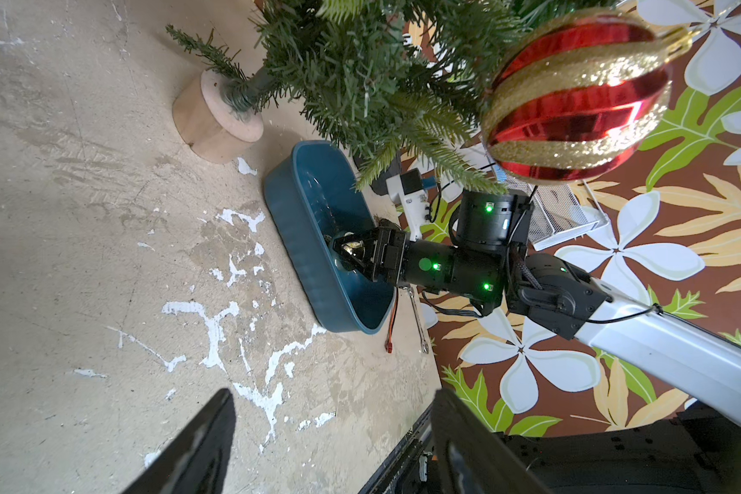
Question: how far do I still have to push forward to be even with the red-gold striped ball
Use mm. Number only.
Answer: 73

Question: how to center the jaws on the red-gold striped ball? left or right, up or down, how much
Use mm. Number only. Use signs: + is right and up.
Answer: (102, 85)

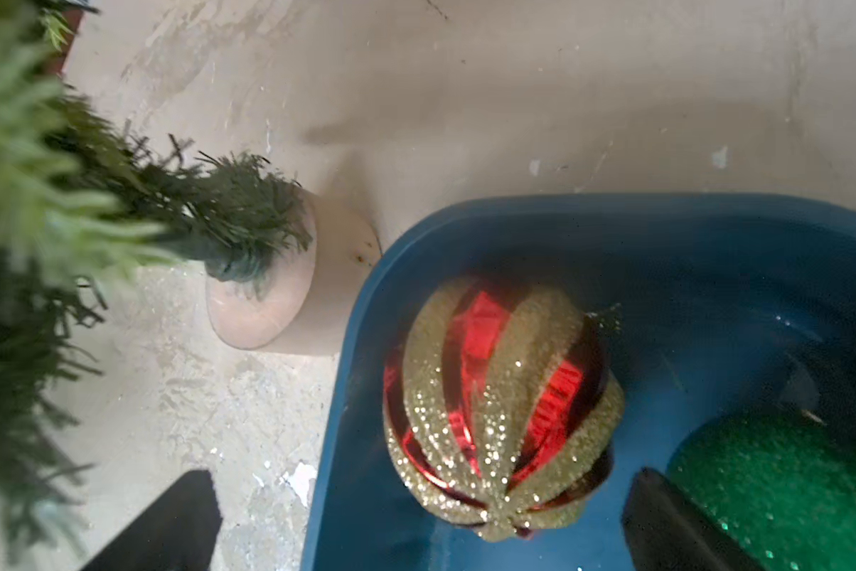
Question: how far do I still have to push forward to be even with the red-gold striped ball seen at x=499, y=414
Use mm. Number only.
Answer: 27

Question: how to center the jaws on the green glitter ball seen at x=809, y=518? left or right, up or down, how much
Use mm. Number only. Positive means right and up.
Answer: (85, -12)

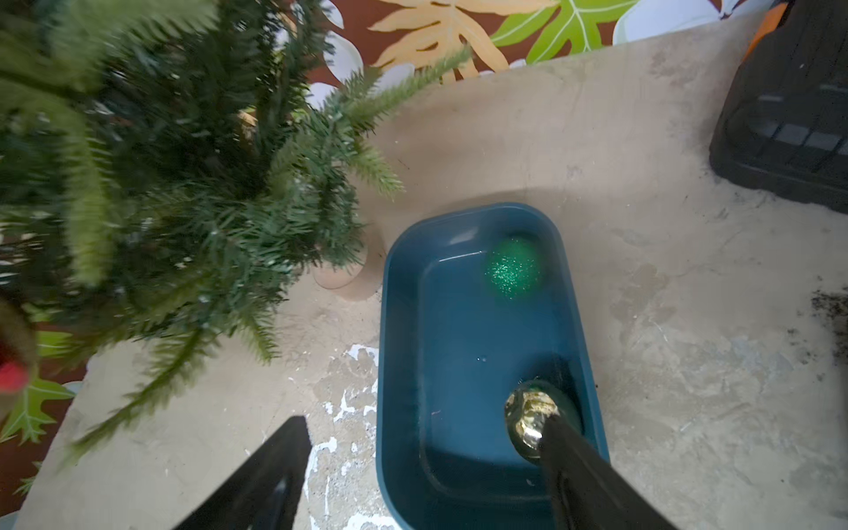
Question: how far do I still have to push forward to be even with the small gold ball seen at x=528, y=415
Use mm. Number only.
Answer: 91

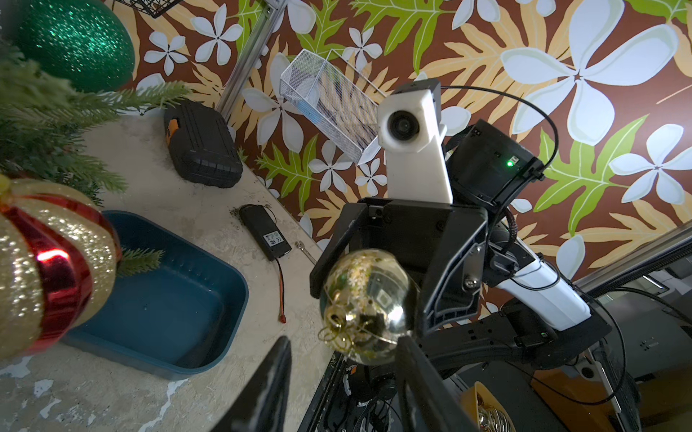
Question: how far do I still have to push forward to be even with the shiny gold ball
Use mm. Number only.
Answer: 18

